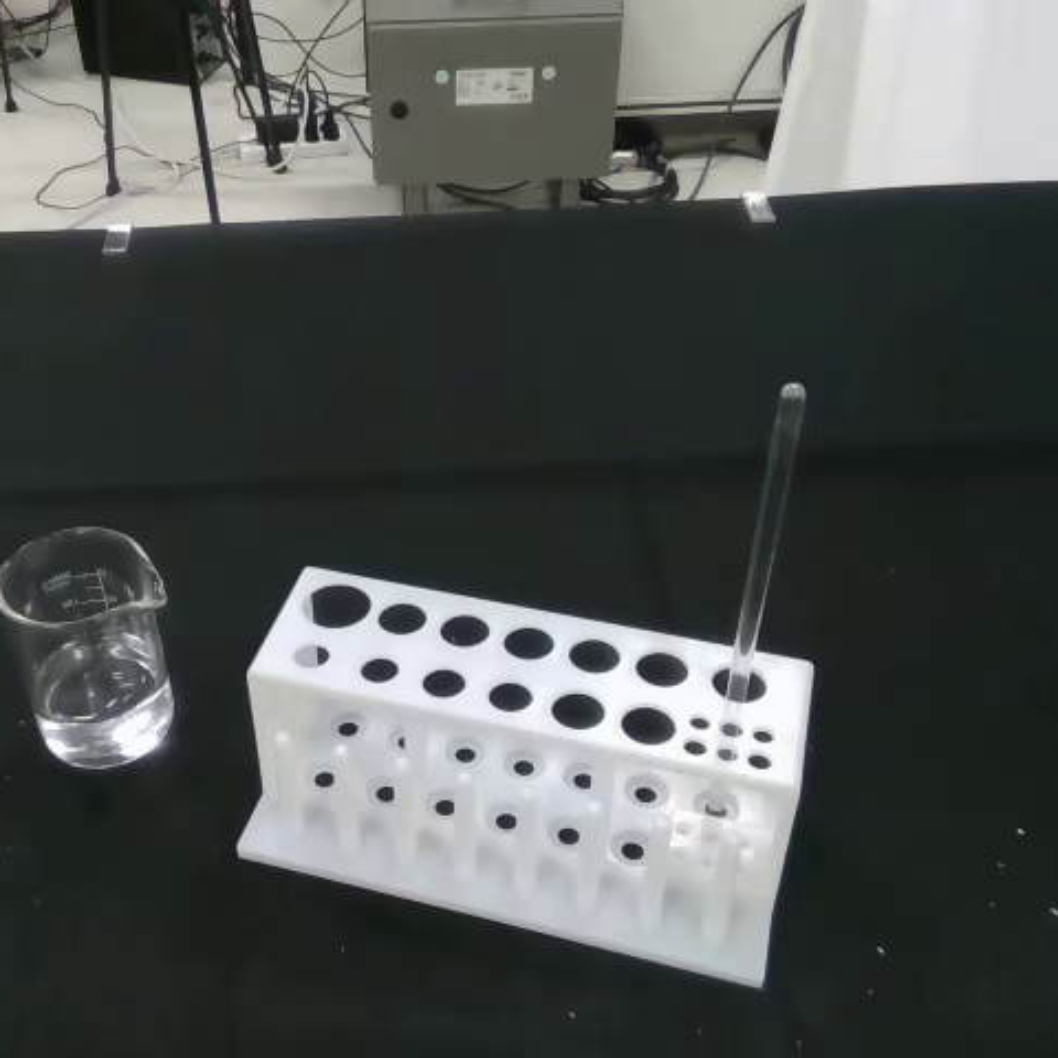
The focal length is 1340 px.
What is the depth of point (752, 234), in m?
1.02
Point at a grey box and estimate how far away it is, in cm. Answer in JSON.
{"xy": [492, 89], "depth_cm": 237.7}
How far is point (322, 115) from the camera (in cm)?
286.7
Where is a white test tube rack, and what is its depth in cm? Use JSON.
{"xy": [536, 763], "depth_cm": 54.8}
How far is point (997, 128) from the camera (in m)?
1.62
